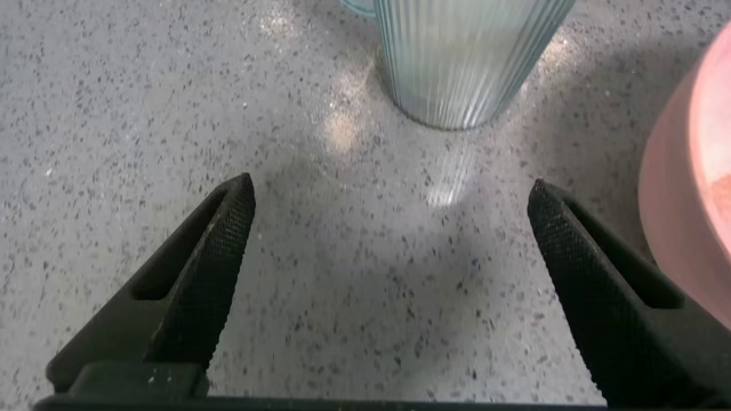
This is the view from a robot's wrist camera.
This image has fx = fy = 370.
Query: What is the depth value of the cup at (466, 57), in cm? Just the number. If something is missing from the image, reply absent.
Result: 13.4
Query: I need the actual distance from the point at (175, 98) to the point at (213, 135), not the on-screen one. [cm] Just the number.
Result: 3.8
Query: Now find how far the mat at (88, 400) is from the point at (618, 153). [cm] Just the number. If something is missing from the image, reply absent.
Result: absent
